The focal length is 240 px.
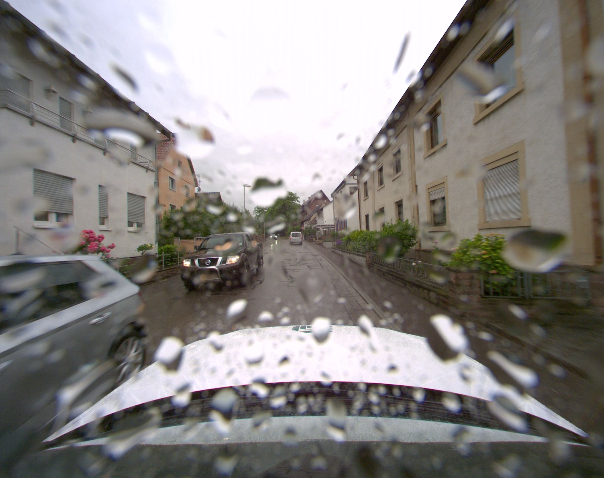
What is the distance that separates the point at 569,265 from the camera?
12.8ft

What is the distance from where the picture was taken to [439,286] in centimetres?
468

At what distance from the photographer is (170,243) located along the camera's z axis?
11.8 metres

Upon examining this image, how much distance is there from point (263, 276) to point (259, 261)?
1.61m

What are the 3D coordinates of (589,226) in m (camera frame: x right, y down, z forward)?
(4.34, -0.18, 3.54)

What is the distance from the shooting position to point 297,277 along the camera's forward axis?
28.7 feet

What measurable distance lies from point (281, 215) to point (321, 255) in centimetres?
6263

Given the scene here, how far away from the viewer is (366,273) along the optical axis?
8.89 m

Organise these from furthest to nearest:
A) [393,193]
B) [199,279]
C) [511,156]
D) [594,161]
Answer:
1. [393,193]
2. [199,279]
3. [511,156]
4. [594,161]

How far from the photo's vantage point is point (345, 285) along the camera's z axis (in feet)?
24.1

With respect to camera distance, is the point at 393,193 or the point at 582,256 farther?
the point at 393,193

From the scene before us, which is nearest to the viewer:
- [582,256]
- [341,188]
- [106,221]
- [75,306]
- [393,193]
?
[75,306]

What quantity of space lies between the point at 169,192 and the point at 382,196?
69.7 ft

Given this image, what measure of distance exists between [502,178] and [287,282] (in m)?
6.12

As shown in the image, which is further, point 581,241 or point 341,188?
point 341,188

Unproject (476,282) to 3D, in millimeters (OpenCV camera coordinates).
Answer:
(2810, 697, 3864)

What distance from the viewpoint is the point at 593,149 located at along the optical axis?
350 centimetres

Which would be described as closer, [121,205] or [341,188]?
[121,205]

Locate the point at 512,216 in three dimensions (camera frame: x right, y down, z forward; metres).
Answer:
(4.53, -0.48, 5.10)

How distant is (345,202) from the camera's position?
2726cm

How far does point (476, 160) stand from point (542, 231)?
246 centimetres

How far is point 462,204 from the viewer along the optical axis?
265 inches

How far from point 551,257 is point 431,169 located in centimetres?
490
